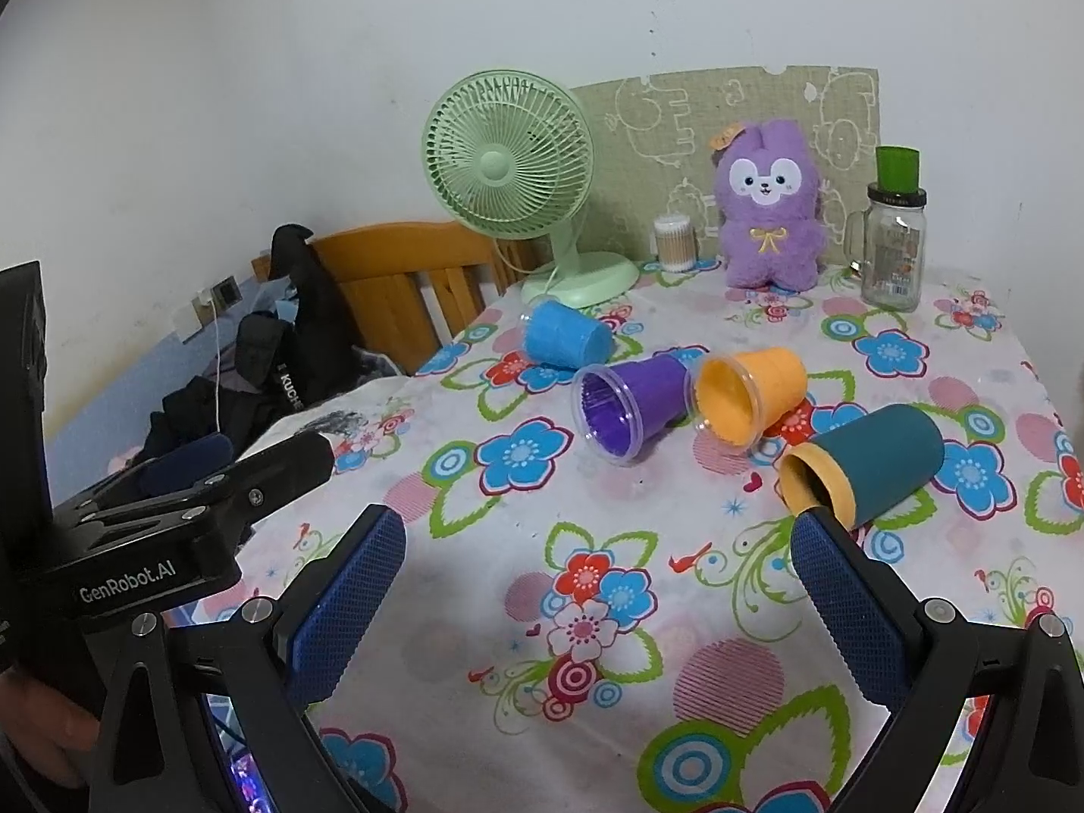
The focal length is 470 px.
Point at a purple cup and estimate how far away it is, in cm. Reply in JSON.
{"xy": [631, 389], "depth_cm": 32.8}
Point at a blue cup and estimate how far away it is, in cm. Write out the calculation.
Position in the image: (560, 335)
Endpoints: (526, 328), (613, 342)
Size in the image = sqrt((613 - 526)^2 + (342 - 328)^2) = 88 px
Physical size: about 9.0 cm
Distance = focal length * physical size / size in the image = 470 * 9.0 / 88 = 48.1 cm
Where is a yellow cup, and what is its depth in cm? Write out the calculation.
Position in the image: (758, 393)
Endpoints: (744, 353), (754, 444)
Size in the image = sqrt((754 - 744)^2 + (444 - 353)^2) = 92 px
Physical size: about 6.7 cm
Distance = focal length * physical size / size in the image = 470 * 6.7 / 92 = 34.2 cm
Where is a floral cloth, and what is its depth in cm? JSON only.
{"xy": [593, 649], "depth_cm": 23.5}
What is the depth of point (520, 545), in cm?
31.1
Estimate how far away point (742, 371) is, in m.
0.31
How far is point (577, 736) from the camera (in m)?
0.19
